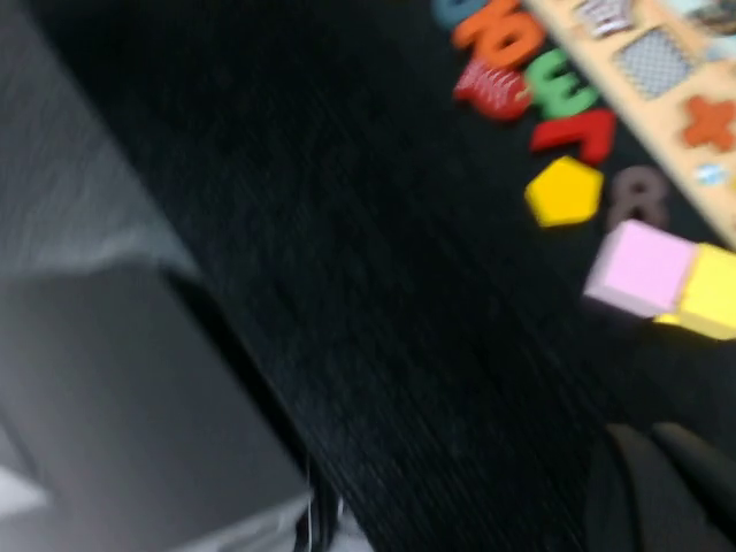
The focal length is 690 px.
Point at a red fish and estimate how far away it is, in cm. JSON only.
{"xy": [499, 92], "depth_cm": 38.8}
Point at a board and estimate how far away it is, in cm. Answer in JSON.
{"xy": [662, 60], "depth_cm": 38.3}
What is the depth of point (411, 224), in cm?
38.2
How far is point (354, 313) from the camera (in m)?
0.375
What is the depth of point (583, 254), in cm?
37.0
